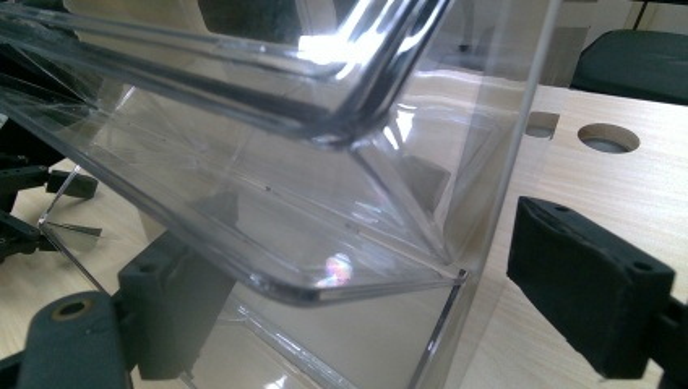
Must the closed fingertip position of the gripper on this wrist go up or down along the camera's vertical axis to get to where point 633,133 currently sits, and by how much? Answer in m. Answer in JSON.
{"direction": "up", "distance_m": 0.066}

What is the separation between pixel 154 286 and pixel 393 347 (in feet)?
0.621

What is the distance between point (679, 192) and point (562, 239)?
0.300 metres

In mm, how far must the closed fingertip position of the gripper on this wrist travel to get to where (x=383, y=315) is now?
148

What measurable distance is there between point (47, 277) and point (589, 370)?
41.8 centimetres

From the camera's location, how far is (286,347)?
0.232 metres

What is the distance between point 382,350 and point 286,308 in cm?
7.4

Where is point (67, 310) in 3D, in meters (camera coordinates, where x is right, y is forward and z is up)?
(-0.048, 0.061, -0.020)

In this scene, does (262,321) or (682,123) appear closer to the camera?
(262,321)

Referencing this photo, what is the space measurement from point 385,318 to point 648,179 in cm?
25.7

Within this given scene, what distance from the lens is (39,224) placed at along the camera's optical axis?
1.052 ft

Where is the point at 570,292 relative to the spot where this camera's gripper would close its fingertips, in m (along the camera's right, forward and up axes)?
(0.042, -0.035, -0.015)

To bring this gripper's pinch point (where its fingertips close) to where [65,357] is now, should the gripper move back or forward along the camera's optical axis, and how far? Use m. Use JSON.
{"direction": "back", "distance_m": 0.061}

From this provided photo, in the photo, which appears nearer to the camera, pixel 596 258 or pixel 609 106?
pixel 596 258

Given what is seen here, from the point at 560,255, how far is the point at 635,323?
18 mm

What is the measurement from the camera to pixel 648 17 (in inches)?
47.35

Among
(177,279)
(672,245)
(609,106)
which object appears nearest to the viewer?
(177,279)

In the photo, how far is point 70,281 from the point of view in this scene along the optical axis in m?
0.304

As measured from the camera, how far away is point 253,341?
23.9 centimetres

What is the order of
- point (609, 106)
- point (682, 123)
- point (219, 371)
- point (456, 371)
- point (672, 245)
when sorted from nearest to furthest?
point (456, 371)
point (219, 371)
point (672, 245)
point (682, 123)
point (609, 106)

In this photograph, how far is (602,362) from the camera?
70mm

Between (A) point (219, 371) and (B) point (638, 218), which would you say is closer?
(A) point (219, 371)

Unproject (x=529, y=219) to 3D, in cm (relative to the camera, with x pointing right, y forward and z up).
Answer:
(4.7, 8.8, -0.6)

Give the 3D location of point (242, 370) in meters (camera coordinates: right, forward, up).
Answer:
(-0.065, 0.226, -0.113)

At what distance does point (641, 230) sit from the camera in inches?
10.21

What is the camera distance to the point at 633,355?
2.72 inches

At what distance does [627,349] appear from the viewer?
0.068 metres
